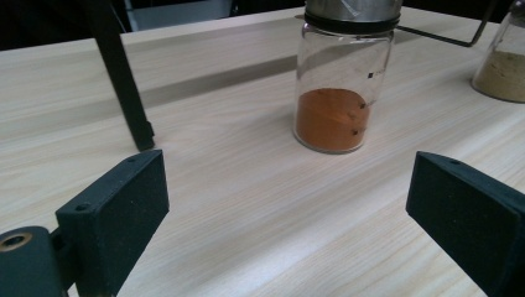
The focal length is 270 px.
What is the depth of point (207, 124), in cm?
26.1
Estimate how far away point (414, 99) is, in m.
0.31
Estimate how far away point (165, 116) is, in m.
0.27
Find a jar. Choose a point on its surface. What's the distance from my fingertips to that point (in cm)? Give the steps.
Where the fingertips would meet: at (285, 166), depth: about 11.4 cm
Jar: at (344, 46), depth: about 17.2 cm
Forward = object depth - fingertip depth = 17.2 - 11.4 = 5.8 cm
Right of the fingertips: about 4.3 cm
Down from the fingertips: about -7.3 cm
Distance = sqrt(forward^2 + right^2 + down^2) = sqrt(5.8^2 + 4.3^2 + (-7.3)^2) = 10.3 cm
